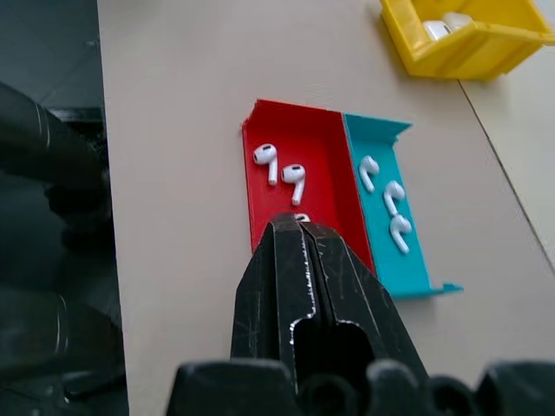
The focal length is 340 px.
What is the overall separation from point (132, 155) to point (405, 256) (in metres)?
0.21

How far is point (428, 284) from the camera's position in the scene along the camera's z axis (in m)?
0.26

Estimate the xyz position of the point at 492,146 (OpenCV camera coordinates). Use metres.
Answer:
(0.230, -0.063, 0.359)

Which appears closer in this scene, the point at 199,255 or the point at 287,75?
the point at 199,255

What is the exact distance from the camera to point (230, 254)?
220 mm

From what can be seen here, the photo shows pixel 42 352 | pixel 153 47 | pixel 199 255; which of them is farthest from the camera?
pixel 42 352

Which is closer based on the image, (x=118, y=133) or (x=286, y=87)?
(x=118, y=133)

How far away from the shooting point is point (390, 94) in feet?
1.11

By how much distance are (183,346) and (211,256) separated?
0.05 metres

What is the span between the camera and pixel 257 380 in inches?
1.85

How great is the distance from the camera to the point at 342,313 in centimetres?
6.1

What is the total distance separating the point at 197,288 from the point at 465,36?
336 millimetres

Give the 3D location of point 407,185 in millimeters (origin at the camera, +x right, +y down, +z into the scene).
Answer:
(114, -18, 294)

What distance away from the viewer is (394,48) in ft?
1.23

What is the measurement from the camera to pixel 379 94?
1.095 ft

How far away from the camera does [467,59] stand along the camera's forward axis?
1.198 ft

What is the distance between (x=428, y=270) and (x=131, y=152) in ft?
0.76

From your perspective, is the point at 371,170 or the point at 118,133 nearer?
the point at 118,133

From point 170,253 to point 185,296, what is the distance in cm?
2.8

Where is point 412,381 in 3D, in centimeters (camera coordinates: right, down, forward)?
(2.0, 2.6, 5.0)

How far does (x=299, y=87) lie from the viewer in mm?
302

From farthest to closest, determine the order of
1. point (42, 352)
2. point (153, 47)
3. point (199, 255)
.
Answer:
point (42, 352) > point (153, 47) > point (199, 255)
